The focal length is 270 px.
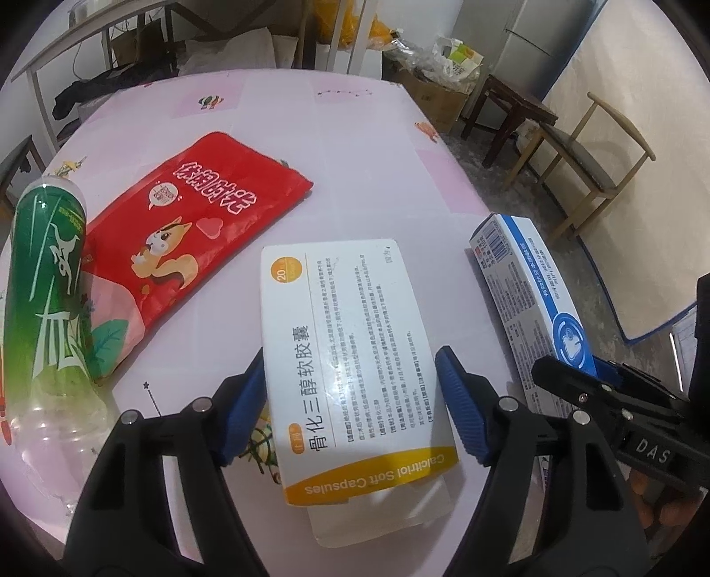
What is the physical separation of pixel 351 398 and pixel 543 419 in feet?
0.23

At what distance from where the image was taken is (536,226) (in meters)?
1.06

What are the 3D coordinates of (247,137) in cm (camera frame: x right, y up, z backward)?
(-10.9, 14.5, -23.1)

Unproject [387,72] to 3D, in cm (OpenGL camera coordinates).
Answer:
(18.4, 124.2, -125.4)

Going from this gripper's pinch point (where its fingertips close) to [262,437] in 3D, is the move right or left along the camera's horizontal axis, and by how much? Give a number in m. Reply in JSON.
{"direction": "left", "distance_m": 0.046}

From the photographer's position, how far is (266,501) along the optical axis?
0.10 m

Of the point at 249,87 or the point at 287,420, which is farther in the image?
the point at 249,87

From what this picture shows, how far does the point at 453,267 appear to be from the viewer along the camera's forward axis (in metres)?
0.19

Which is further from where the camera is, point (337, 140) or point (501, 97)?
point (501, 97)

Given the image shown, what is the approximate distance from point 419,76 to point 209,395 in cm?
150.7

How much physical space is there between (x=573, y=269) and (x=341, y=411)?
1.36 metres

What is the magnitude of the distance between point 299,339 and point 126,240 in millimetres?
163

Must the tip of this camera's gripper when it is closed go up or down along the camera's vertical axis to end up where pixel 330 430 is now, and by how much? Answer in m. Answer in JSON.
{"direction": "down", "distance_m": 0.019}

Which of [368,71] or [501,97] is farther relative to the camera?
[368,71]

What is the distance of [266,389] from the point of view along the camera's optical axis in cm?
9.6

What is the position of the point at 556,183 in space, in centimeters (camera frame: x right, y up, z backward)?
(116.6, 58.0, -119.7)

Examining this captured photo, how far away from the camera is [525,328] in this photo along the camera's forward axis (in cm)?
14.6

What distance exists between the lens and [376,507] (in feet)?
0.33

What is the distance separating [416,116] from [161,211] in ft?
1.09

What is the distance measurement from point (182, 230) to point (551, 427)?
0.734 ft

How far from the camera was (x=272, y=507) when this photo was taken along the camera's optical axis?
95 millimetres

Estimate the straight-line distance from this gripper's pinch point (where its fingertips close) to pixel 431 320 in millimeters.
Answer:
60

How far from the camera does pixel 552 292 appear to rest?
144 mm

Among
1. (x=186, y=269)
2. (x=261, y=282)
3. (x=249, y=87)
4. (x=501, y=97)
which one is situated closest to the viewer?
(x=261, y=282)

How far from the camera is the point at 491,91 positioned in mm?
1001

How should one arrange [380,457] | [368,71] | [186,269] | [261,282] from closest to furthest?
[380,457]
[261,282]
[186,269]
[368,71]

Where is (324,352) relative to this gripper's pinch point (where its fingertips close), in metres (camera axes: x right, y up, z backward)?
(-0.012, 0.008, 0.027)
